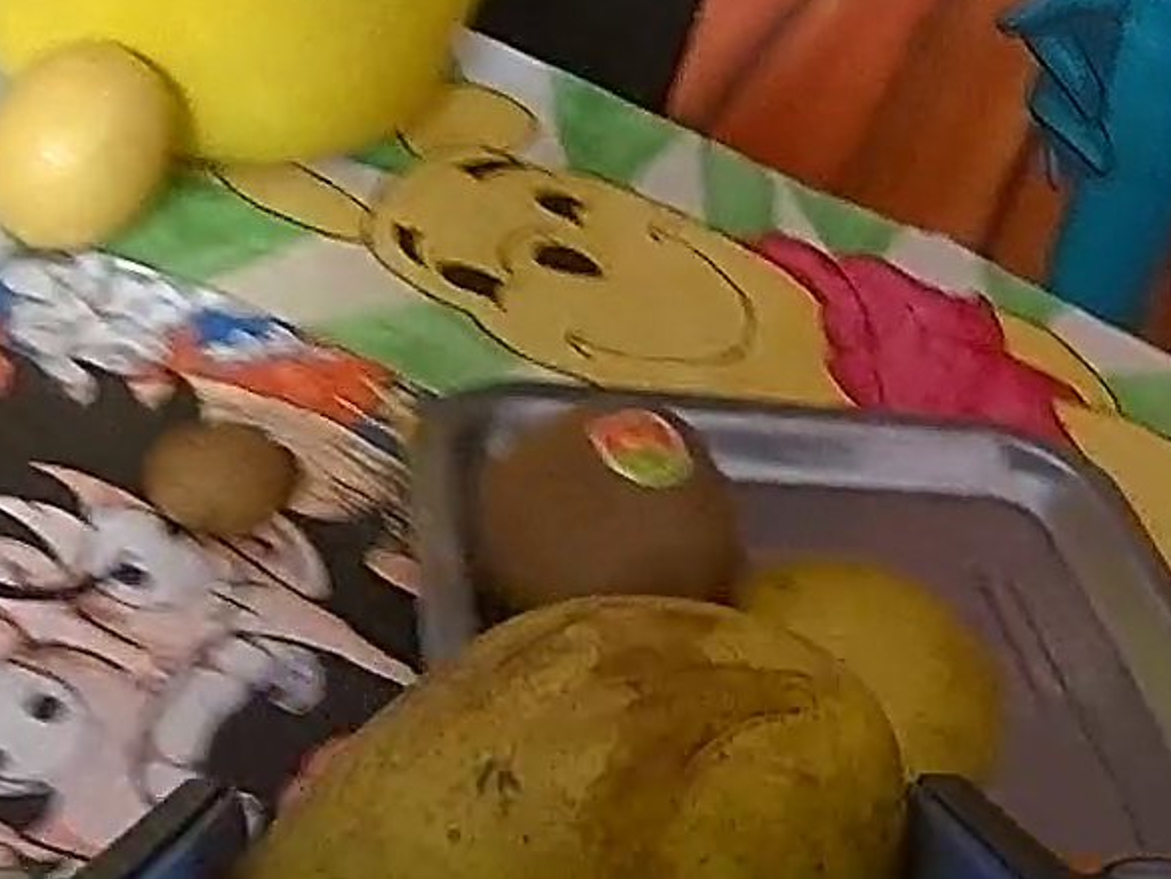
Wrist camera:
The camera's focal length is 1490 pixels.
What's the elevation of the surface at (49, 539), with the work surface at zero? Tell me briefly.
It's 0.0 inches up.
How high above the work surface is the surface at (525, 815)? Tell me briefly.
Its height is 4.9 inches.
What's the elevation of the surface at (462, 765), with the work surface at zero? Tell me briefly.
It's 4.9 inches up.
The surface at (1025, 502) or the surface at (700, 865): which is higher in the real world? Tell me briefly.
The surface at (700, 865) is higher.
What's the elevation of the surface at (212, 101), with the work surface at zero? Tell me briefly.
It's 1.4 inches up.
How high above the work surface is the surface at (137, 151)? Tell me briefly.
It's 1.3 inches up.
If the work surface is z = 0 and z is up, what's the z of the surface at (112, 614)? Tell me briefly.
It's 0.0 inches up.
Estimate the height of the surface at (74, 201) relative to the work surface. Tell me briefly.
It's 0.7 inches up.
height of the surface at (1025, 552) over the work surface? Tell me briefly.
Its height is 0.6 inches.
